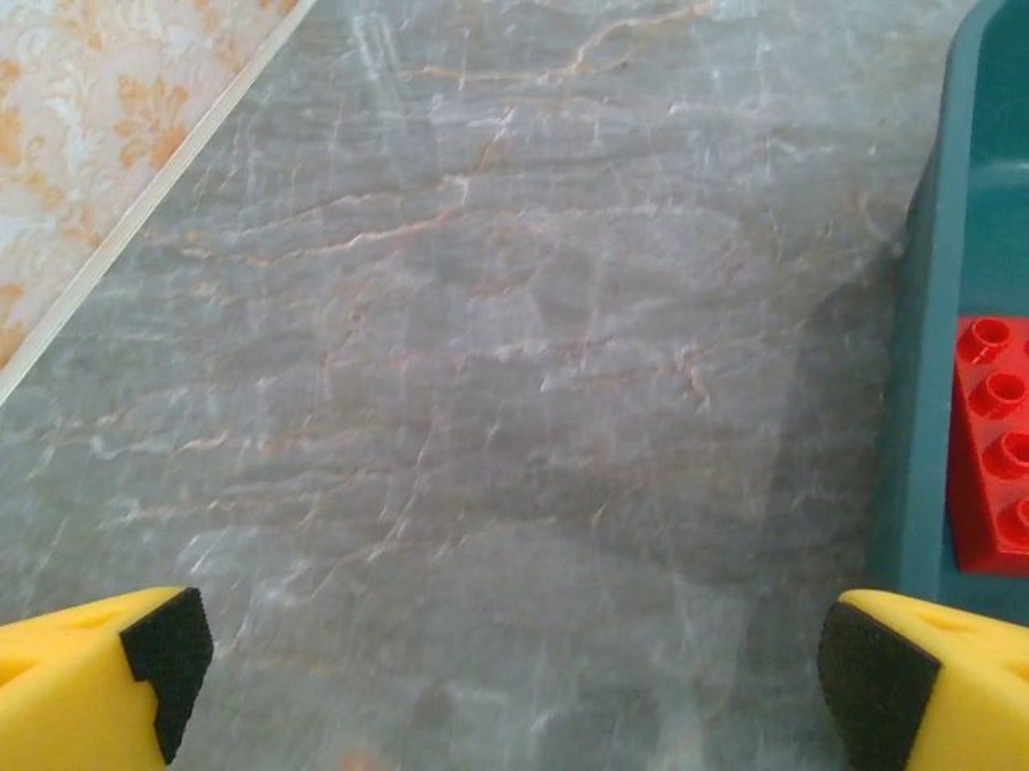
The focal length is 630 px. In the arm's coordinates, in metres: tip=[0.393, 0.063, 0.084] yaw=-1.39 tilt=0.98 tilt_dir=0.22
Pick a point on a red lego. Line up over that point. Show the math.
Red lego: pixel (988, 466)
Where the gripper would land: (540, 675)
Gap right in the picture ≈ 0.108 m
Gap up in the picture ≈ 0.041 m
Picture right, in the arm's axes = (cos(yaw), sin(yaw)) = (cos(-1.39), sin(-1.39)) = (0.180, -0.984)
Picture up, in the arm's axes = (-sin(yaw), cos(yaw)) = (0.984, 0.180)
Move = gap right · picture right + gap up · picture up = 0.108 · (0.180, -0.984) + 0.041 · (0.984, 0.180) = (0.060, -0.099) m
New position = tip + move = (0.393, 0.063) + (0.060, -0.099) = (0.453, -0.036) m
Length of the move = √(0.060² + (-0.099)²) = 0.116 m
Lined up already (within 0.02 m)? 0.116 ≥ 0.02, so no
